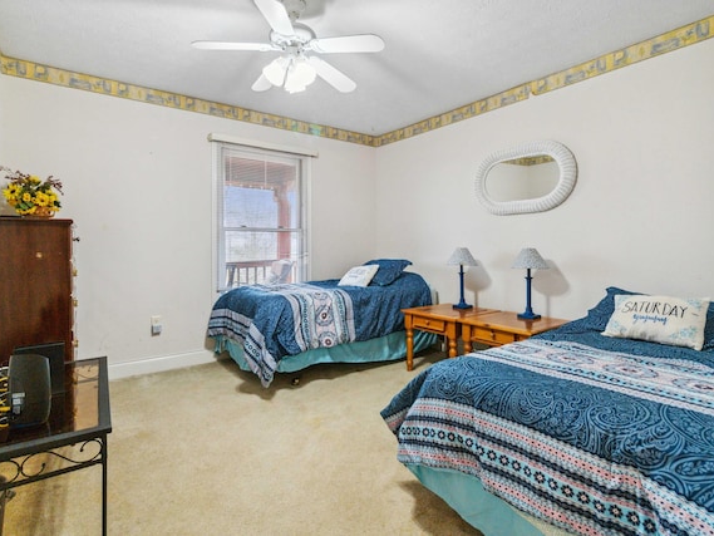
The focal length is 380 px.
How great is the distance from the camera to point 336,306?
3.20 metres

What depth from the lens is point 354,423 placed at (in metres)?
2.41

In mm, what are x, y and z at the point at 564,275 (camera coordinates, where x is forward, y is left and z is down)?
(3073, -1615, 59)

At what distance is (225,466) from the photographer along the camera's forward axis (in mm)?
1918

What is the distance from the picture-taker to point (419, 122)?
419 centimetres

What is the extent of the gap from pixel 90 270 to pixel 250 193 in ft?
5.15

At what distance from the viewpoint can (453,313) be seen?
3.24m

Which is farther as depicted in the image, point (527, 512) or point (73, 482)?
point (73, 482)

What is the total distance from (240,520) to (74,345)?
173cm

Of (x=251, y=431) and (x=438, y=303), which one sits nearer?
(x=251, y=431)

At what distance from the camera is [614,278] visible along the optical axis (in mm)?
2805

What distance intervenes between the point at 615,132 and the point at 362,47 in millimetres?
1914

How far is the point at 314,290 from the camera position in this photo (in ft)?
10.9

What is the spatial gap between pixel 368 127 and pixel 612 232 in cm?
267

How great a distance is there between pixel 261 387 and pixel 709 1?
372 cm

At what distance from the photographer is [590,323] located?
7.69 ft

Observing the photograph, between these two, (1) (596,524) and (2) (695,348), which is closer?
(1) (596,524)

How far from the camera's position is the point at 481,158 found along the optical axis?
3599 mm

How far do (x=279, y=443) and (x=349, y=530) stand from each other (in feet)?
2.50

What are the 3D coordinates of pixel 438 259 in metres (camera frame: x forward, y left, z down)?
(4.07, -0.85, -0.09)

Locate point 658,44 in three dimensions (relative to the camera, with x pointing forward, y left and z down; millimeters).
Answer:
(2556, -1935, -1439)

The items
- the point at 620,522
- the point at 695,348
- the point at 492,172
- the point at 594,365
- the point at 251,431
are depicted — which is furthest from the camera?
the point at 492,172

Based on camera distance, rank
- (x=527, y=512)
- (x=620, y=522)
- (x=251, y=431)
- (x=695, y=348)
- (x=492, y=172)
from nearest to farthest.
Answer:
(x=620, y=522), (x=527, y=512), (x=695, y=348), (x=251, y=431), (x=492, y=172)
